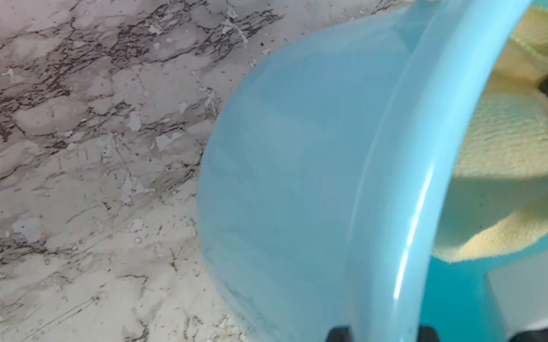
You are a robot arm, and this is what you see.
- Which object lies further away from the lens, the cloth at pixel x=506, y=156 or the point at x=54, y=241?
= point at x=54, y=241
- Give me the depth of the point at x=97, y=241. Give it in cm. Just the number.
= 31.1
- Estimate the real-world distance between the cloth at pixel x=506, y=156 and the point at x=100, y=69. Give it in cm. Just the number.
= 26.9
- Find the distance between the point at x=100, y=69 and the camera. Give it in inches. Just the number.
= 12.8
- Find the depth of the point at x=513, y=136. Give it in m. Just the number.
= 0.165
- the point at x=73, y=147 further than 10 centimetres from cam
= Yep.
